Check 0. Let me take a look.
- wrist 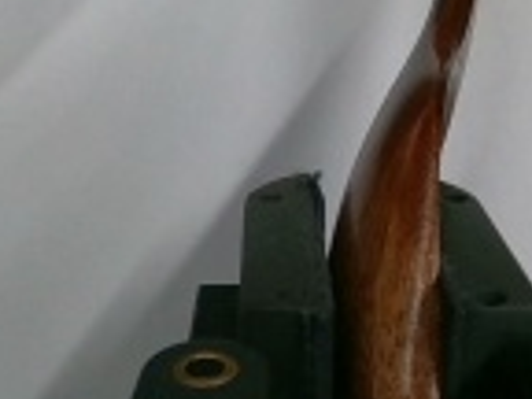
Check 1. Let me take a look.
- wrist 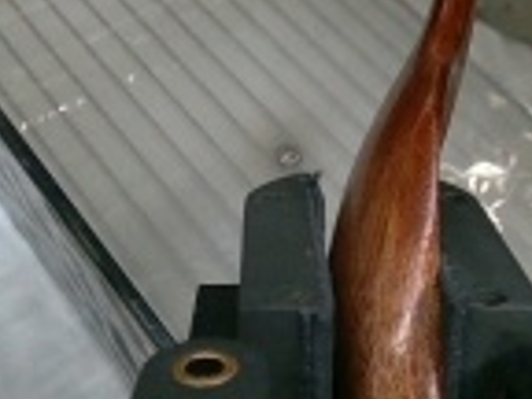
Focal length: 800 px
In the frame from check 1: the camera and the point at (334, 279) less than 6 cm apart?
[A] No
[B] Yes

[A] No

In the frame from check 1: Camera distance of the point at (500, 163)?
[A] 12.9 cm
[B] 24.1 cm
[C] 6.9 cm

[B] 24.1 cm

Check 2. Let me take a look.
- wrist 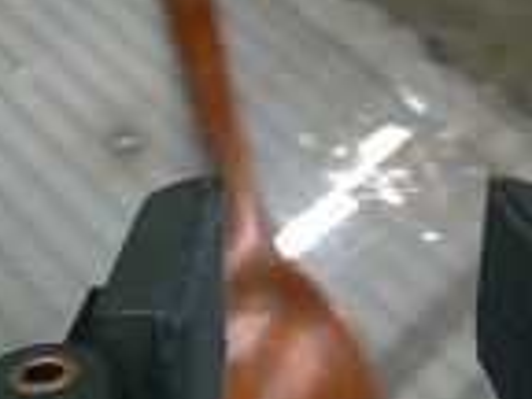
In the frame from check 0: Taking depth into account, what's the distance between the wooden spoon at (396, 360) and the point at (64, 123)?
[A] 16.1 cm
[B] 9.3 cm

[B] 9.3 cm

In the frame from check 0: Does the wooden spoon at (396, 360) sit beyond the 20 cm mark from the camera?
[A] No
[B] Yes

[A] No

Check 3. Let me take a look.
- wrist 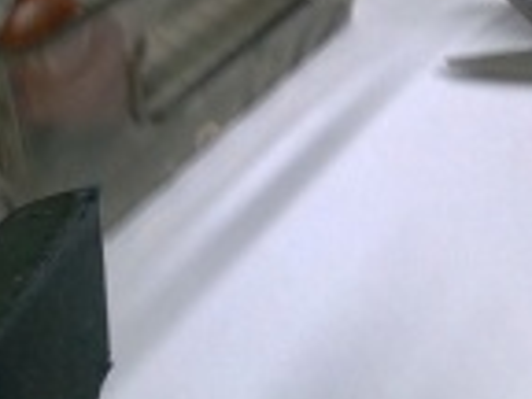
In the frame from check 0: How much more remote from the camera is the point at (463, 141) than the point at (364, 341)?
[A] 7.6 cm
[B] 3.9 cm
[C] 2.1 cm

[A] 7.6 cm

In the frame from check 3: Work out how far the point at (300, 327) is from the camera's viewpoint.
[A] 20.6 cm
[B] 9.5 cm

[A] 20.6 cm

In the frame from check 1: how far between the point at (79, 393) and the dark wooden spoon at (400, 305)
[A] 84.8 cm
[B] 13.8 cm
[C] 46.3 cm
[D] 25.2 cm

[B] 13.8 cm

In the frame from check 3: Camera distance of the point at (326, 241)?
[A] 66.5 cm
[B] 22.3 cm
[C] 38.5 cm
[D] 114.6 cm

[B] 22.3 cm

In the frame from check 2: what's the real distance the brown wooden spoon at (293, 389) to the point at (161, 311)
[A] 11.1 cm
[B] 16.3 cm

[A] 11.1 cm

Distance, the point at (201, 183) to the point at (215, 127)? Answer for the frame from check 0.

1.2 cm

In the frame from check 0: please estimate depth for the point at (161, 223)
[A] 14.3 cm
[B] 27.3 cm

[A] 14.3 cm

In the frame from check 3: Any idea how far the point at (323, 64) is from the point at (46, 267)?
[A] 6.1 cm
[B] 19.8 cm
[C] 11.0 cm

[B] 19.8 cm

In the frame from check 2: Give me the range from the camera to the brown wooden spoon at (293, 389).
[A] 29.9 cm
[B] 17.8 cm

[B] 17.8 cm

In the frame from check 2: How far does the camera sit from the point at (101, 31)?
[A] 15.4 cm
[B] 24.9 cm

[B] 24.9 cm

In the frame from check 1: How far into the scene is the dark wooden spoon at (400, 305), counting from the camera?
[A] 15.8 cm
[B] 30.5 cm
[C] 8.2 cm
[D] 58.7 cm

[C] 8.2 cm

